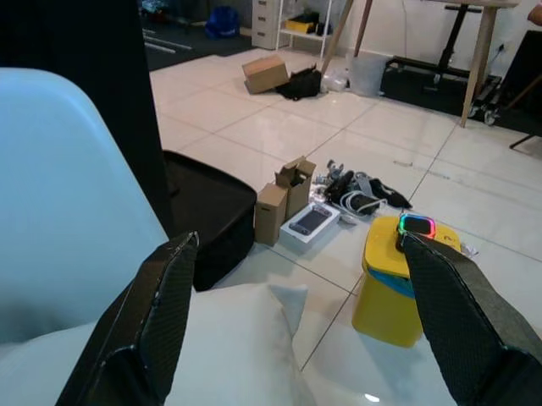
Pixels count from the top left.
Question: Please tell me the depth of the point at x=7, y=338 as seen from the camera. Give it in inches. No need to be exact.
Answer: 15

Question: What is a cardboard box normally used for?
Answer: It is used for packing, storing or carrying things.

Question: What's the camera's distance to the point at x=339, y=185? Give it in inches. No need to be exact.
Answer: 56

Question: Length of the straight line joining the point at x=7, y=338 and the yellow bin near x=402, y=283? Give it in inches. No need to be exact.
Answer: 28

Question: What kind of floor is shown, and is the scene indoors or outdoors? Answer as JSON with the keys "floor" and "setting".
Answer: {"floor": "white tiles", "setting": "indoors"}

Question: How far is the yellow bin near x=402, y=283 from me, looking through this camera? Give it in inches. No need to be exact.
Answer: 30

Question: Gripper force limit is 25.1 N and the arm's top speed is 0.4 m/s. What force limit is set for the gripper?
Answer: 25.1 N

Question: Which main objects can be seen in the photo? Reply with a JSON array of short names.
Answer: ["yellow bin", "white cushion", "light blue chair back", "cardboard boxes", "white box", "cables", "black bag", "drawer unit", "table"]

